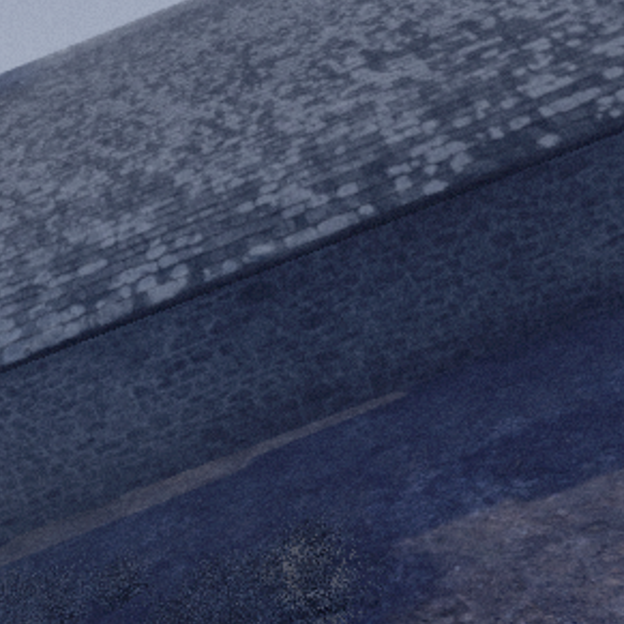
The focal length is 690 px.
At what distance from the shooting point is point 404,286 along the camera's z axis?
1172 centimetres

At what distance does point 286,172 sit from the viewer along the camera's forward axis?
12.3m

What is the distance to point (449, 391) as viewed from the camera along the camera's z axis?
36.7ft

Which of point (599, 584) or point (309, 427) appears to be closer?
point (599, 584)

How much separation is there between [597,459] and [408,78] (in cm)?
802

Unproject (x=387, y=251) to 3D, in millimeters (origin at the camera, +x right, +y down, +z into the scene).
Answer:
(1212, -1055, 11588)

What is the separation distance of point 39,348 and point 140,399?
1.89 metres

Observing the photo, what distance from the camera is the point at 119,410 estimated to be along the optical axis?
11.7 m

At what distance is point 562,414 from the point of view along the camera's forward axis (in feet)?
30.1

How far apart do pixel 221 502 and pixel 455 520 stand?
12.5 ft

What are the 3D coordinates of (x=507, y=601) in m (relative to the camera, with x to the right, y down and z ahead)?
(1.63, 2.42, 6.40)

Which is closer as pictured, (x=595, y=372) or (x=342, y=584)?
(x=342, y=584)

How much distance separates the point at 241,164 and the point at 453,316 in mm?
4715

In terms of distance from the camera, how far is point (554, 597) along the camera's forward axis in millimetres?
6261

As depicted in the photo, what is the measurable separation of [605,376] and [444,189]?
12.0ft

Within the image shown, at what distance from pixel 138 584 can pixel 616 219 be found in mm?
9214

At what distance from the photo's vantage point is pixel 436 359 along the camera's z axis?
39.4ft

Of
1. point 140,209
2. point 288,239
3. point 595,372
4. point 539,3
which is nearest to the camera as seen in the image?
point 595,372

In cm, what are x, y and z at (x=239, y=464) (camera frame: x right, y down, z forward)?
(-123, 240, 1142)

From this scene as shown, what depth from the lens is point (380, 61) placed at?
13.6 m

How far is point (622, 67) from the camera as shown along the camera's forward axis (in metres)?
12.0

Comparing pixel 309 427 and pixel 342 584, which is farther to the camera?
pixel 309 427

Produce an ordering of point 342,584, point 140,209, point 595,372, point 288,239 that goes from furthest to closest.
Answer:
point 140,209 > point 288,239 > point 595,372 > point 342,584
